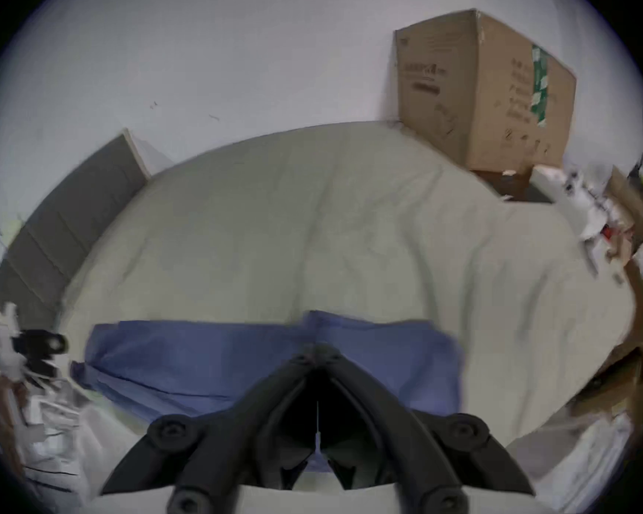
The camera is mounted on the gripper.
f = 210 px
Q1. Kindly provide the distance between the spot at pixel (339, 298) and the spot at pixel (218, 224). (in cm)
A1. about 35.0 centimetres

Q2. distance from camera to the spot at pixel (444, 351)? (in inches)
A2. about 7.6 inches

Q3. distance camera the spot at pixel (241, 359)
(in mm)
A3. about 234 millimetres

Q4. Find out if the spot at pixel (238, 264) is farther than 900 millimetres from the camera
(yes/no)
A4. no

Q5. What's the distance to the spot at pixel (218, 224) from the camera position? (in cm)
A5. about 45.5 centimetres

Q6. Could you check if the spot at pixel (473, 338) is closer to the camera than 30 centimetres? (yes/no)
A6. yes

